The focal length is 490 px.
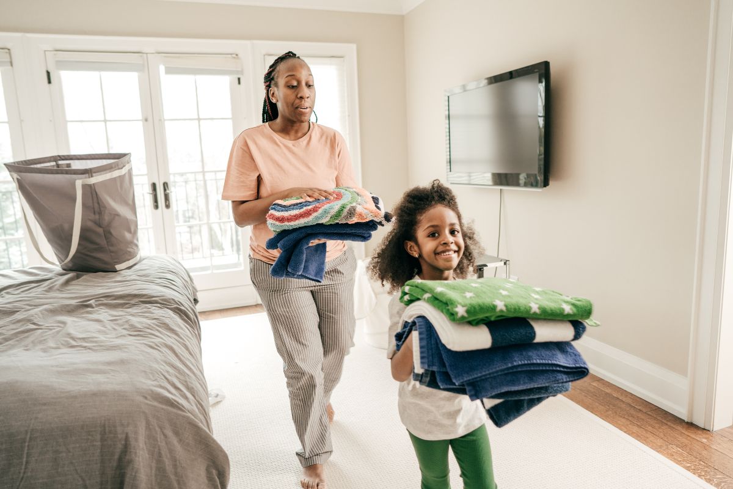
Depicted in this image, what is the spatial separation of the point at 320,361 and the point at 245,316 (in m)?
2.22

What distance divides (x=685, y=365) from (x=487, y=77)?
2024mm

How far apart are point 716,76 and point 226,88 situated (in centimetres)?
322

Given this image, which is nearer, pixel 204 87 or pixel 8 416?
pixel 8 416

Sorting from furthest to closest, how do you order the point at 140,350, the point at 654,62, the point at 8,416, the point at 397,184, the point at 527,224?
the point at 397,184
the point at 527,224
the point at 654,62
the point at 140,350
the point at 8,416

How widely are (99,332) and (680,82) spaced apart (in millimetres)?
2265

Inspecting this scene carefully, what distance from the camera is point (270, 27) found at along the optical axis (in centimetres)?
389

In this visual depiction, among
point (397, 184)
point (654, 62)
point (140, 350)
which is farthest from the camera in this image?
point (397, 184)

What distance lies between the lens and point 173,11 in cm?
364

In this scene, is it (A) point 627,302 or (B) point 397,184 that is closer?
(A) point 627,302

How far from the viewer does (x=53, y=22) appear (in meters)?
3.41

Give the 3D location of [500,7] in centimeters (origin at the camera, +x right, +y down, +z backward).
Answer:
(83, -146, -302)

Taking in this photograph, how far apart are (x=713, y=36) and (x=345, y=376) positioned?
2.15 metres

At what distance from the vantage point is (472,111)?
3172 mm

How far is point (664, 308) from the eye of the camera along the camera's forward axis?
213 centimetres

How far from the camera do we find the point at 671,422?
204 centimetres

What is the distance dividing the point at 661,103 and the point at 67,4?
3.76m

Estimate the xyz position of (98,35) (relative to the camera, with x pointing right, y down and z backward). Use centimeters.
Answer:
(-192, -150, -350)

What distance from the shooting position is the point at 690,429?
198cm

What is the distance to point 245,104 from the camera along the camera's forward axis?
3896mm

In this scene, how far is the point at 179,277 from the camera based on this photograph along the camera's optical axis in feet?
6.59

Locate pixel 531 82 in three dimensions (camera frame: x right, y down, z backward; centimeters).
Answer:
(88, -86, -261)

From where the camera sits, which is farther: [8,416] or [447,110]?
[447,110]
